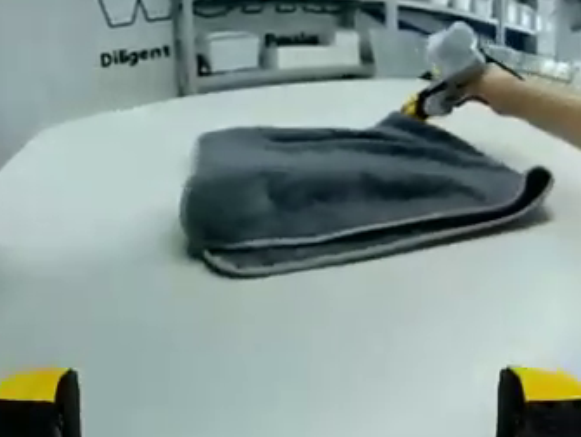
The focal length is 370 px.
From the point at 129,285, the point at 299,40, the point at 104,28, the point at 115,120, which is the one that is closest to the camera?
the point at 129,285

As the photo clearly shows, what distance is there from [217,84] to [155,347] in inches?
90.50

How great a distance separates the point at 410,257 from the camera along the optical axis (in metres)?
0.265

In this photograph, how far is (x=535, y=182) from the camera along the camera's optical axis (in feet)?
1.024

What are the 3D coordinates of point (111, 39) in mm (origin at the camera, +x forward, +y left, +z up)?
(2193, 1276, 1281)

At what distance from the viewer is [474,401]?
0.149 meters

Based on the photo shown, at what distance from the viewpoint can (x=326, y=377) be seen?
0.174 metres

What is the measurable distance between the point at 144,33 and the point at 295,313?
270.9 cm

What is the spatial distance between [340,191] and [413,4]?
2.942 metres

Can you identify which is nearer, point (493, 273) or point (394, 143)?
point (493, 273)

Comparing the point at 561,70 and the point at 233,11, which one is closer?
the point at 561,70

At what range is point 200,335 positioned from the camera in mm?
202

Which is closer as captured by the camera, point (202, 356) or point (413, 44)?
point (202, 356)

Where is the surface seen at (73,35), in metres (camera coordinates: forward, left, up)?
(2.038, 1.524, 1.284)

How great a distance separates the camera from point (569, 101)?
13.24 inches

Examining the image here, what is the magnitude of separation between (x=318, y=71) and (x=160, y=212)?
242.4cm

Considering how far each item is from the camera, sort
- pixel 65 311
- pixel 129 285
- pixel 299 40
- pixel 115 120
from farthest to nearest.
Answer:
pixel 299 40, pixel 115 120, pixel 129 285, pixel 65 311

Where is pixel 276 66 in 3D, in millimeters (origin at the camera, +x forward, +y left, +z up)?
(2417, 95, 1054)

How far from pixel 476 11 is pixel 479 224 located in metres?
3.606

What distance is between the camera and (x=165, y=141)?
1.969ft

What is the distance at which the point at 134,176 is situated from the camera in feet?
1.478

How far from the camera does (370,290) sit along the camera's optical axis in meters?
0.235

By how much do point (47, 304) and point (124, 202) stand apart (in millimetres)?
174
